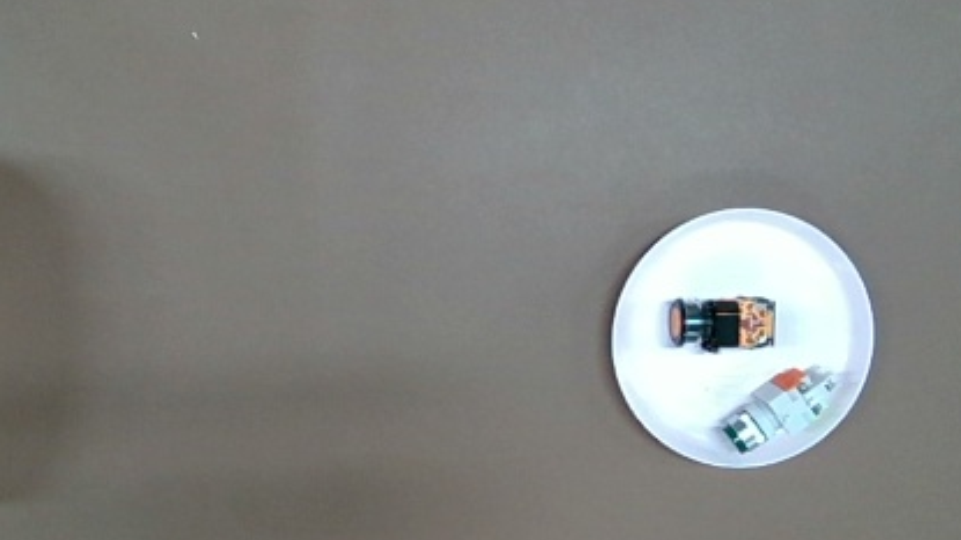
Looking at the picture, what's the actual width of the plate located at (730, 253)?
roughly 18.7 centimetres
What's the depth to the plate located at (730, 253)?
The plate located at (730, 253) sits about 64.1 centimetres away.
